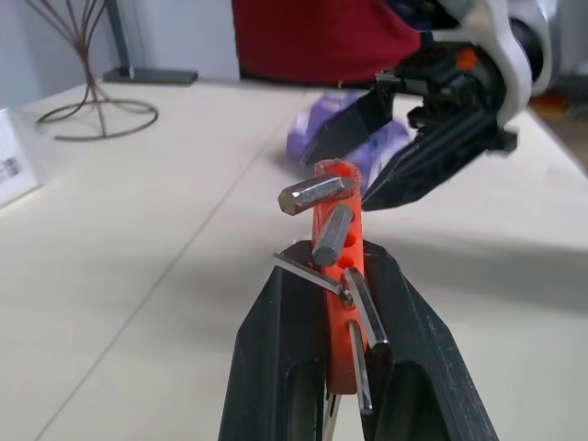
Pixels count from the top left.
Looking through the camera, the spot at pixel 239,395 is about 0.06 metres away.
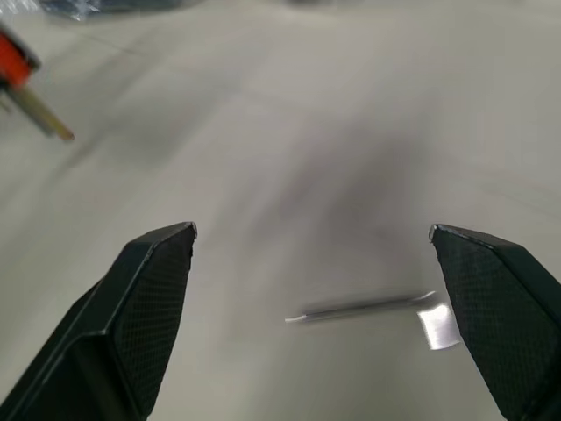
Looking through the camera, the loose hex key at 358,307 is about 0.16 metres away.
